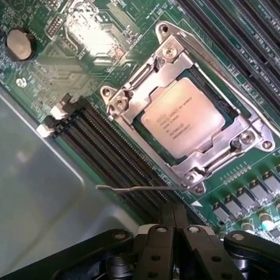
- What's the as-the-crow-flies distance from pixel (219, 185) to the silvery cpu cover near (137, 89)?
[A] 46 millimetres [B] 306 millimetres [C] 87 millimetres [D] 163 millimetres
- [C] 87 millimetres
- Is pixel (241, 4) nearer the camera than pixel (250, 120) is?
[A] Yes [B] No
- [A] Yes
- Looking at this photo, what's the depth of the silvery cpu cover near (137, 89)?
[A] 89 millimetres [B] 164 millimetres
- [B] 164 millimetres
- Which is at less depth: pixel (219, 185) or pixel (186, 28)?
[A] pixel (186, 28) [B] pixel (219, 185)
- [A] pixel (186, 28)
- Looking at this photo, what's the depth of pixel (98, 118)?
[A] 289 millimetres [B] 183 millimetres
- [B] 183 millimetres
